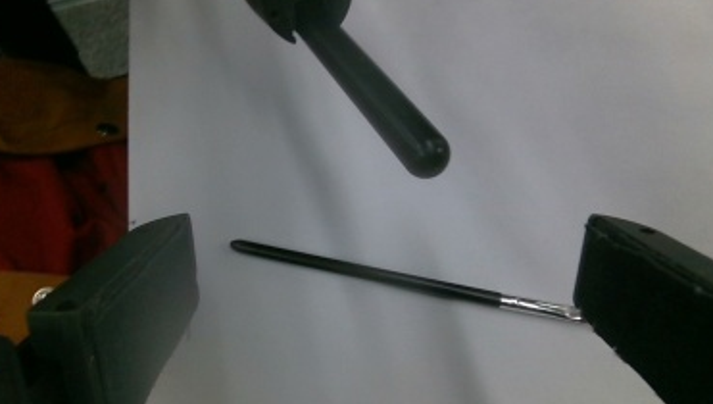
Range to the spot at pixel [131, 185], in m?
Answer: 0.198 metres.
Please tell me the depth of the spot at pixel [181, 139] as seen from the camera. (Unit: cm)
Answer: 20.6 centimetres.
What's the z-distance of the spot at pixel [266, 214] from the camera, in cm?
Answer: 18.9 centimetres.
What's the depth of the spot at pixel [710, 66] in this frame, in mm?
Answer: 205 millimetres.
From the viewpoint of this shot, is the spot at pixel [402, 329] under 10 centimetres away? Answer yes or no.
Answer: No.
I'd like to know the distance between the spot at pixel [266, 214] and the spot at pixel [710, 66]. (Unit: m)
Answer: 0.225 metres.
